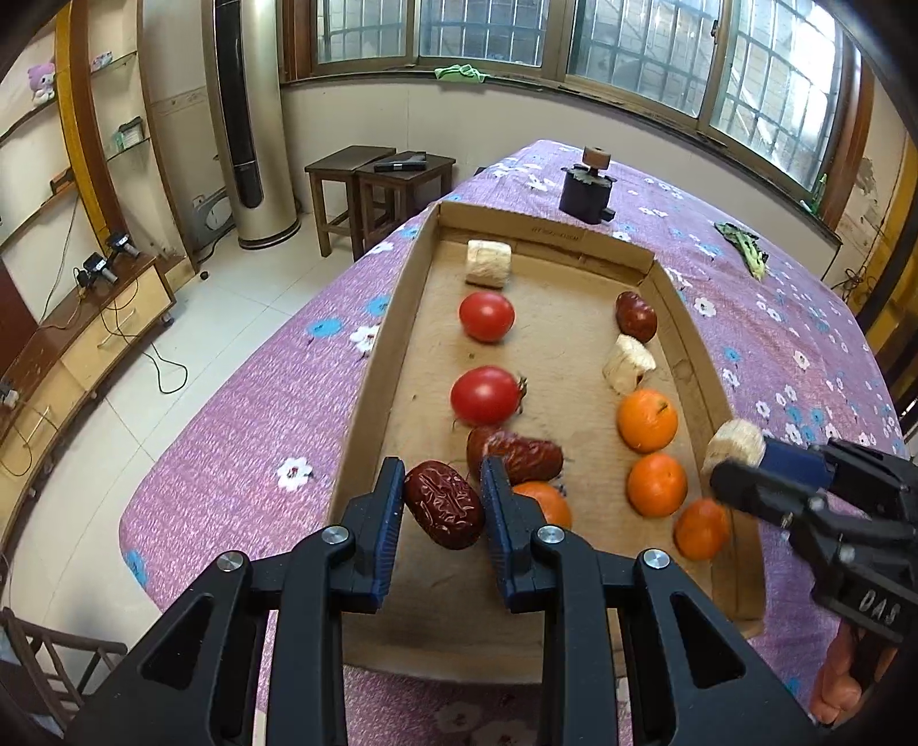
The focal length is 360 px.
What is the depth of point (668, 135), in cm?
86.9
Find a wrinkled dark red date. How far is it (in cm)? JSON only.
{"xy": [441, 501], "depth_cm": 10.6}
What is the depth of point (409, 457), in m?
0.17
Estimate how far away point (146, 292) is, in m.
1.06
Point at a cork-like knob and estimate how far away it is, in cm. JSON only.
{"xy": [594, 156], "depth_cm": 32.3}
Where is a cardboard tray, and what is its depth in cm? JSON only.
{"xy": [441, 622], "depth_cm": 12.0}
